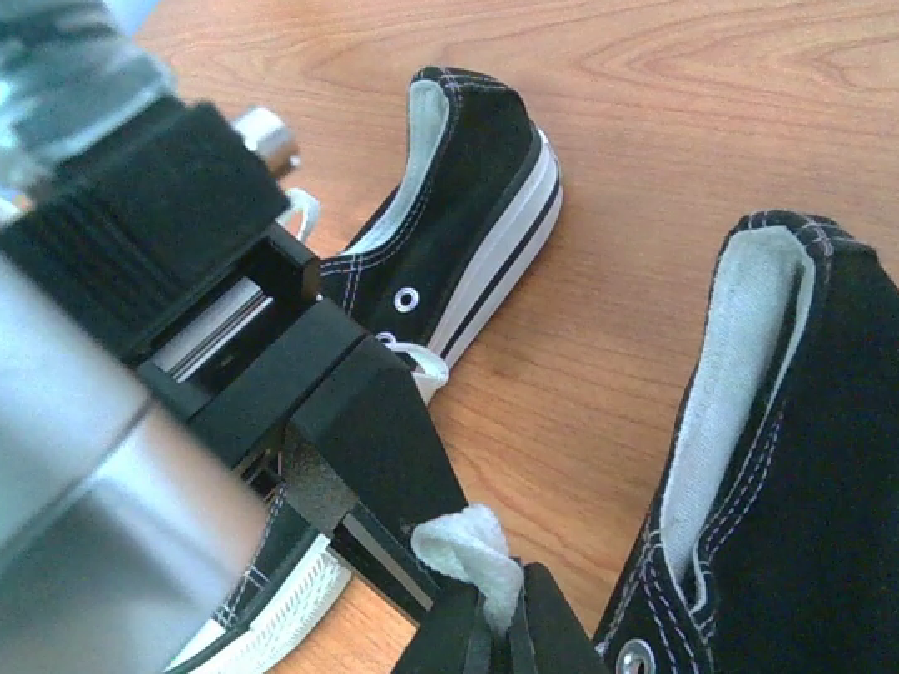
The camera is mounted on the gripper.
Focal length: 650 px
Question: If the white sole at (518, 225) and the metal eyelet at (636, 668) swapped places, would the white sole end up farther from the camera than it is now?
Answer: No.

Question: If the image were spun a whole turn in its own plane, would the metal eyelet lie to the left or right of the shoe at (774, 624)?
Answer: Left.

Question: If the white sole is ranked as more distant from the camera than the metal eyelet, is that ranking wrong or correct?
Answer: Correct.

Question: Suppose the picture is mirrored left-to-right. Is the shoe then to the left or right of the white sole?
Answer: Left.

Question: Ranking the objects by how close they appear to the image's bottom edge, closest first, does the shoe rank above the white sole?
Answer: Yes.

